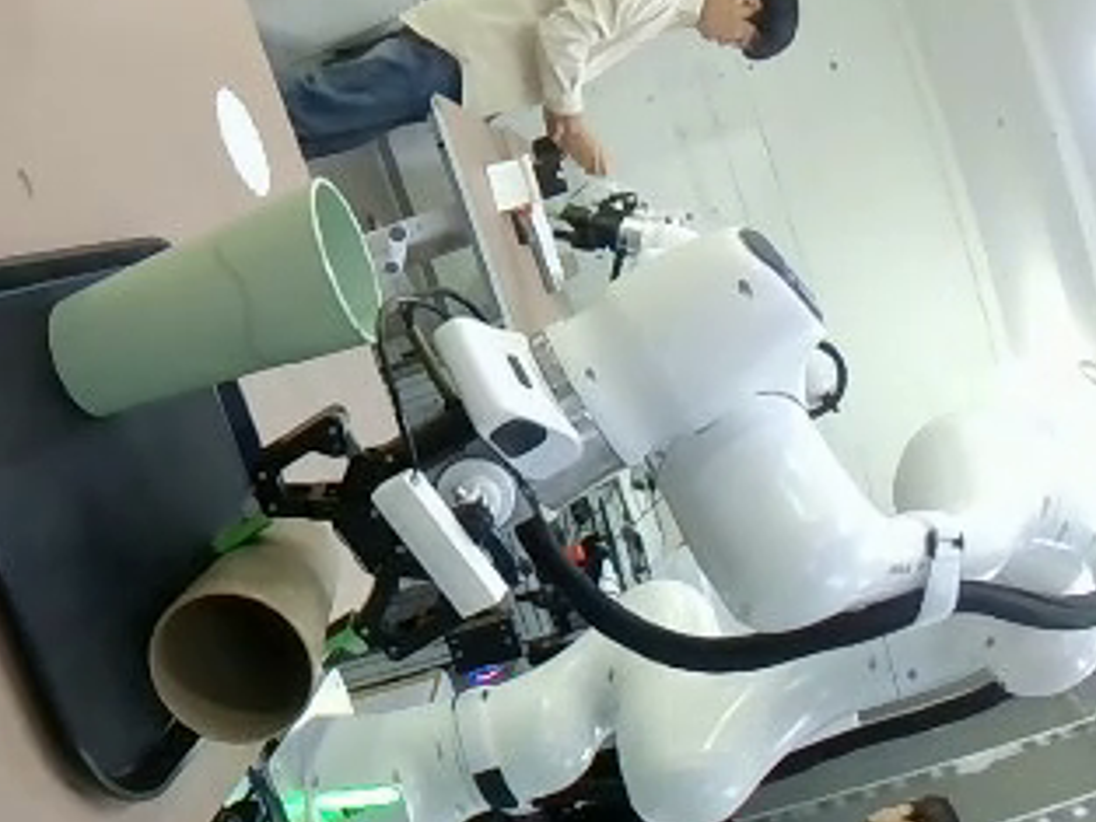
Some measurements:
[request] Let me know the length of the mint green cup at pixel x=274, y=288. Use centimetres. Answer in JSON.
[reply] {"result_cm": 17.2}
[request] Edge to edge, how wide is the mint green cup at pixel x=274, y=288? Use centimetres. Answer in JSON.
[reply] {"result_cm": 7.1}
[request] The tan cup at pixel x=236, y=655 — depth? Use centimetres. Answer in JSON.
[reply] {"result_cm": 67.5}
